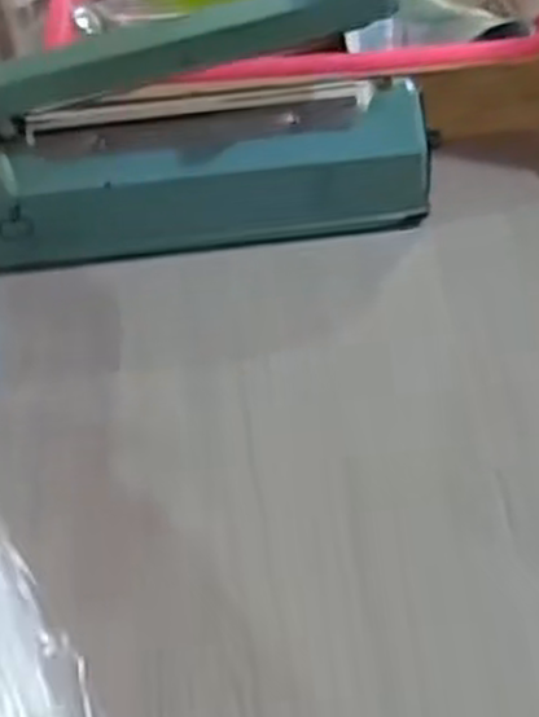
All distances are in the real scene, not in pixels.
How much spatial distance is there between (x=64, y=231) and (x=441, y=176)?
0.839 ft

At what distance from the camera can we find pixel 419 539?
538 millimetres

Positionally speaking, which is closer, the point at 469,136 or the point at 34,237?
the point at 34,237

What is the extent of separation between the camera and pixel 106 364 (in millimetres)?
617

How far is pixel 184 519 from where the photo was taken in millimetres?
549

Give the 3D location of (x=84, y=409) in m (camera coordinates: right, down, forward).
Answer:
(-0.105, 0.029, 0.594)

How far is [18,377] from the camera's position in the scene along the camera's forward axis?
1.972 ft

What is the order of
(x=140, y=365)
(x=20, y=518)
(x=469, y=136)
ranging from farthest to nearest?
(x=469, y=136)
(x=140, y=365)
(x=20, y=518)

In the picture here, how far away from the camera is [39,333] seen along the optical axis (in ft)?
2.06

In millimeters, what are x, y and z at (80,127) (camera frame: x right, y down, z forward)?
(-115, -140, 618)

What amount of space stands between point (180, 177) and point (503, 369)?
0.22 meters

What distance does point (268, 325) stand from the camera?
2.074ft

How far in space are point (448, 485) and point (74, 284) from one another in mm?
265

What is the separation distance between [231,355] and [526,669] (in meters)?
0.23

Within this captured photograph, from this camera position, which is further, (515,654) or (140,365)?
(140,365)

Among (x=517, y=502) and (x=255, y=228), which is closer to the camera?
(x=517, y=502)

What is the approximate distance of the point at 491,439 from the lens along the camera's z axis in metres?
0.58

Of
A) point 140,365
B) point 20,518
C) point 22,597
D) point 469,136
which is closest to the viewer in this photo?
point 22,597

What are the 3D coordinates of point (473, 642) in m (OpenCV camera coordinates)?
(0.093, 0.129, 0.503)

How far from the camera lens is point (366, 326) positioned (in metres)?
0.63

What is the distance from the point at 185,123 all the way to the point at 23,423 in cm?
20.7

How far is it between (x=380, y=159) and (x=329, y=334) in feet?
0.37

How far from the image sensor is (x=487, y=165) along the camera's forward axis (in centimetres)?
71.1
